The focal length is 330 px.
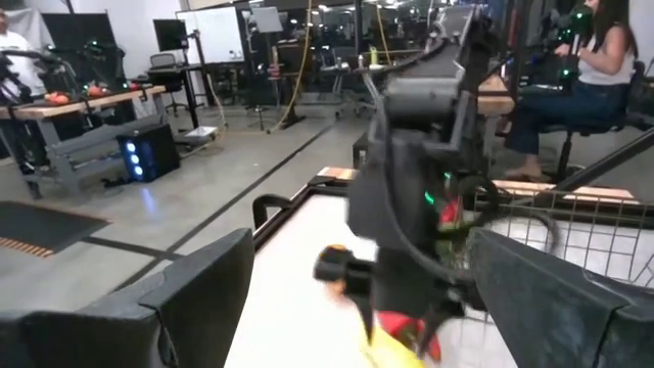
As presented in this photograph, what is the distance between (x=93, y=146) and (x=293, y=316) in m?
3.183

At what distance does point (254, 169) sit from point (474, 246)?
3195mm

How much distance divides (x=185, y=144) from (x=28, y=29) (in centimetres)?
162.1

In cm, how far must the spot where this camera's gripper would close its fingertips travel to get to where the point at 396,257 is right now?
15.3

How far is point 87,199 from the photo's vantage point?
2.822 m

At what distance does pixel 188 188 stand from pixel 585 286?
309.2 centimetres

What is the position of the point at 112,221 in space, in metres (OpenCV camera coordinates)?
(-1.609, 0.254, 2.429)

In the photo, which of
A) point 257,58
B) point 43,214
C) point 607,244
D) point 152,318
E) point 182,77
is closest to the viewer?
point 152,318

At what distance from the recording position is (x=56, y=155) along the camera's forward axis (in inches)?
102.44

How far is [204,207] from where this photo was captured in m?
2.546

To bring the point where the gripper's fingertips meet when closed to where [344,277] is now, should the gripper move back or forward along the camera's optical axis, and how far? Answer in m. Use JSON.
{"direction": "forward", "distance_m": 0.207}

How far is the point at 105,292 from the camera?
171.3 centimetres

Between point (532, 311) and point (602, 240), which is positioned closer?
point (532, 311)

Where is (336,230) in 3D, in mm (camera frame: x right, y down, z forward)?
(13, 88, 675)

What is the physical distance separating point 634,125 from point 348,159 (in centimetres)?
206.4

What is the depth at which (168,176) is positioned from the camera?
125.77 inches

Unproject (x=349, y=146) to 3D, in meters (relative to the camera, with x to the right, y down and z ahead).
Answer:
(0.212, -0.434, 3.568)

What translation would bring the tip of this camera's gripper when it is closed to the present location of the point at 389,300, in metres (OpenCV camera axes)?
(0.037, 0.070, 0.152)

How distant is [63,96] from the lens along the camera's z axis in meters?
2.612

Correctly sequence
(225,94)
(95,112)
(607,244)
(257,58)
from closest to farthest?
(607,244)
(95,112)
(257,58)
(225,94)

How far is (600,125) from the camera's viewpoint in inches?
77.08

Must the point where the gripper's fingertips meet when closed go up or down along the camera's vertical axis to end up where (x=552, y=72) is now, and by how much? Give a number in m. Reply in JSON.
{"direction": "up", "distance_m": 0.713}

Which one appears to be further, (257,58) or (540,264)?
(257,58)

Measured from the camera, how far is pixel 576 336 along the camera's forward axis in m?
0.065

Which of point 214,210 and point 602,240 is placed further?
point 214,210

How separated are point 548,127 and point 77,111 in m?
3.597

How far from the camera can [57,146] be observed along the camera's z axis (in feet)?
8.498
